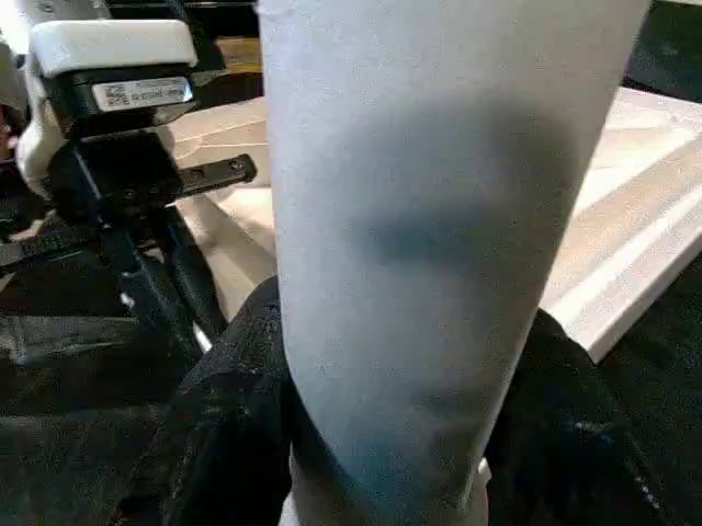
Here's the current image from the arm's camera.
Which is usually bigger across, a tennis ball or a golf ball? A tennis ball is usually bigger across than a golf ball.
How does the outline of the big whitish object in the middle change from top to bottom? It tapers, being wider at the top and narrower towards the bottom.
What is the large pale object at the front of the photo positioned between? It is between two black gripper fingers.
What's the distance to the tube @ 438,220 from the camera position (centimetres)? Roughly 4.9 centimeters.
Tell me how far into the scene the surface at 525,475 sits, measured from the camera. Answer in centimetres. Close to 6.5 centimeters.
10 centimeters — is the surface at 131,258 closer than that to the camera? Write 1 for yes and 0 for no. 0
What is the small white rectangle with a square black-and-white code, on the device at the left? A label with a QR-style code
